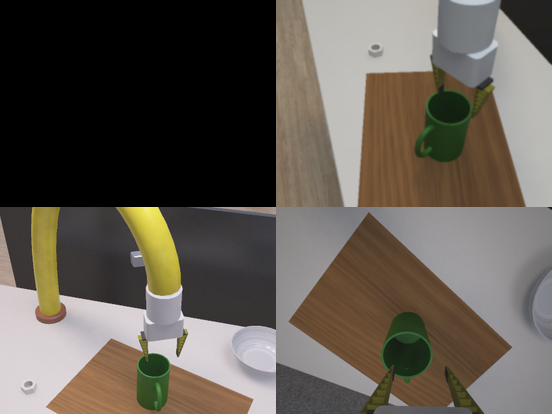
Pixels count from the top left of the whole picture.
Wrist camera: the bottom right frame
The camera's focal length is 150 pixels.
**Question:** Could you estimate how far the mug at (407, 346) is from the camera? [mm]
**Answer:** I'd say 306 mm.

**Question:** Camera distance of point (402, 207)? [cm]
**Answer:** 26.4 cm from the camera.

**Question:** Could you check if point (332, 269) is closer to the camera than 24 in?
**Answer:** Yes

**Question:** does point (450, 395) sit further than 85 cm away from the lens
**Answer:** No

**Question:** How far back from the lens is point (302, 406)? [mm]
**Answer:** I'd estimate 576 mm.

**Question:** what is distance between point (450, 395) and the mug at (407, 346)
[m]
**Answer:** I get 0.175 m.

